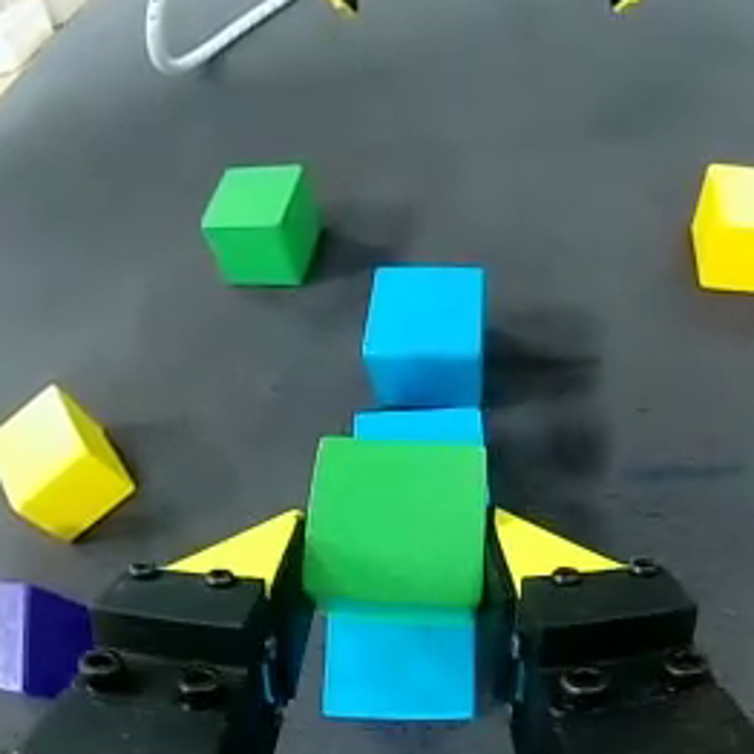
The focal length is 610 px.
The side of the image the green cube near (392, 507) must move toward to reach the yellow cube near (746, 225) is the right.
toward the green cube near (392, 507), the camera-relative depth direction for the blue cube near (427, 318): closer
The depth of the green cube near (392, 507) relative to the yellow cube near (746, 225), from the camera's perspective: closer.
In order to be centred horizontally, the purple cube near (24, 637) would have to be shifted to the right.
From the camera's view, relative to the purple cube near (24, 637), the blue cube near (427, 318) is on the right.
